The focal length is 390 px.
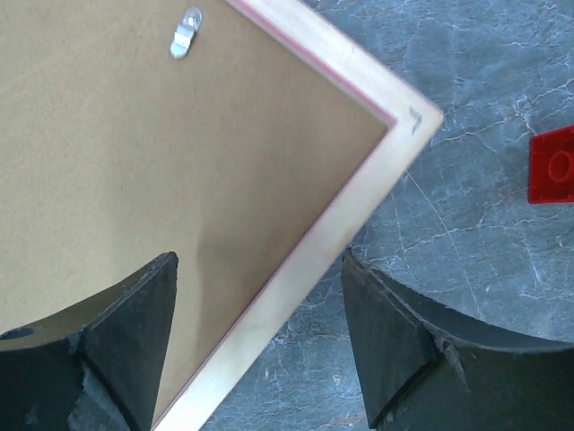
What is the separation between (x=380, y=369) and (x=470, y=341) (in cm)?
4.0

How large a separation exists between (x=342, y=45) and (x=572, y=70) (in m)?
0.11

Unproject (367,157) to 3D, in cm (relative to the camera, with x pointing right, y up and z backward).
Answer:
(3.6, 2.6, -17.9)

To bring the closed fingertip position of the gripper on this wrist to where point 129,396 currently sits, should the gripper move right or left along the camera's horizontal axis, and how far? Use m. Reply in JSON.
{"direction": "left", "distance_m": 0.028}

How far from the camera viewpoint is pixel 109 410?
0.264ft

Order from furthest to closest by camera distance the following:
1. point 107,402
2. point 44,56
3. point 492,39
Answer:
point 492,39 → point 44,56 → point 107,402

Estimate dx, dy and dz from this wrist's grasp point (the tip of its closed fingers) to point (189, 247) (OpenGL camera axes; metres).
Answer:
(-0.033, 0.003, -0.023)

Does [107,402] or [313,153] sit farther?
[313,153]

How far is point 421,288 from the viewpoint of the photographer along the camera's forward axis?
0.19 metres

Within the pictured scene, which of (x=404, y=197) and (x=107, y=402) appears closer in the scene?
(x=107, y=402)

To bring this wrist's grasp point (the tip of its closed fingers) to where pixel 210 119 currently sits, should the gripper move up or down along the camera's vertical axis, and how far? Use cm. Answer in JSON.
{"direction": "up", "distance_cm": 6.0}

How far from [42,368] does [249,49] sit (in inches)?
6.13

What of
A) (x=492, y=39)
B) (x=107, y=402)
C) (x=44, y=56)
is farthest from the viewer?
(x=492, y=39)

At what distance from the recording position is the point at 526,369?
48 mm

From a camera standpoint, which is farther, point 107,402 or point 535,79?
point 535,79

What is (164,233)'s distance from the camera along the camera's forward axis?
0.17 meters

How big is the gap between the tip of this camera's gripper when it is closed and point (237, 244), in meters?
0.03

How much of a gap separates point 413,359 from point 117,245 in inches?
5.38

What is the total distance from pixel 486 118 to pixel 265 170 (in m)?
0.11

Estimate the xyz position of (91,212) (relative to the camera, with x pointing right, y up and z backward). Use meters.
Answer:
(-0.088, 0.001, -0.169)

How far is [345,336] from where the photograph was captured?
18.4 cm

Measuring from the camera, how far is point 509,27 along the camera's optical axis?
18.8 centimetres

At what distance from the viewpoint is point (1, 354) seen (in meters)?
0.05

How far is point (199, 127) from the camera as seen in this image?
0.559 ft

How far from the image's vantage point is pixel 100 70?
6.59 inches

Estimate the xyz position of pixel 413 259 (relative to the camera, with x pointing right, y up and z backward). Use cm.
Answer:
(5.9, -2.0, -18.5)
